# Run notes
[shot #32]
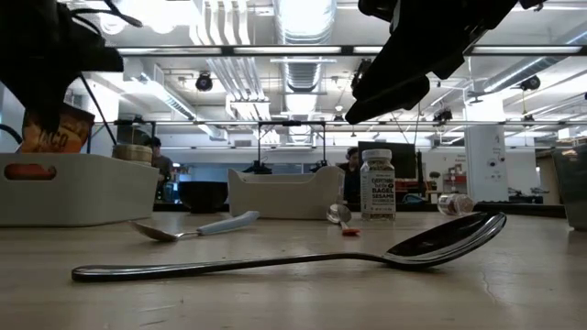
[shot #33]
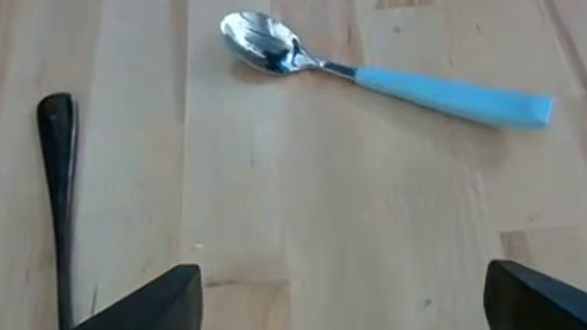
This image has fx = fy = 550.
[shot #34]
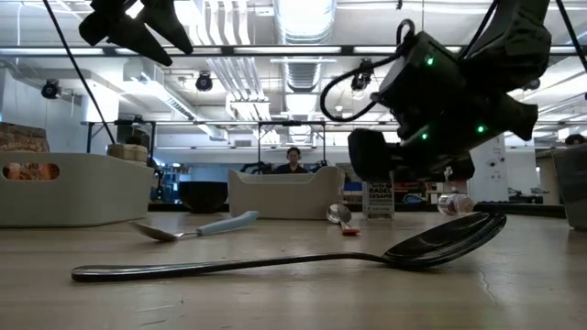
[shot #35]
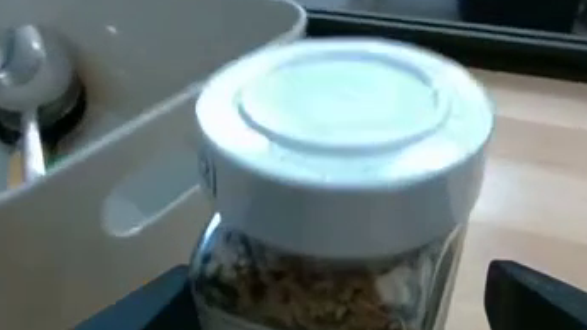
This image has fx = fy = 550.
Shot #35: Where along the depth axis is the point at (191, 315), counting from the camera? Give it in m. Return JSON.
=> {"value_m": 0.097}
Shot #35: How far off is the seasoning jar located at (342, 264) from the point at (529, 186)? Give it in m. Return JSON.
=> {"value_m": 0.187}
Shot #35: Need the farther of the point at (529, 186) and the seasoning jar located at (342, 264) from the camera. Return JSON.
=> {"value": "point at (529, 186)"}
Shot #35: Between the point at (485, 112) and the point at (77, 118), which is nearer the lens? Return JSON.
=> {"value": "point at (485, 112)"}
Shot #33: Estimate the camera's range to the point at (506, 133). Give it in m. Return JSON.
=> {"value_m": 0.247}
